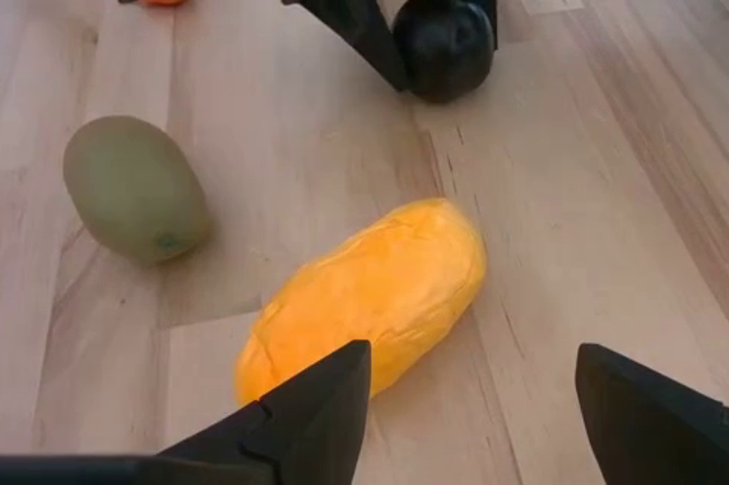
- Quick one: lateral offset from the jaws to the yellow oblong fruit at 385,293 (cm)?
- left: 2.9cm
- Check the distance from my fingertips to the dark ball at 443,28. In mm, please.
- 204mm
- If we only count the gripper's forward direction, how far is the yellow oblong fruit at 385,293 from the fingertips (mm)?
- 62mm
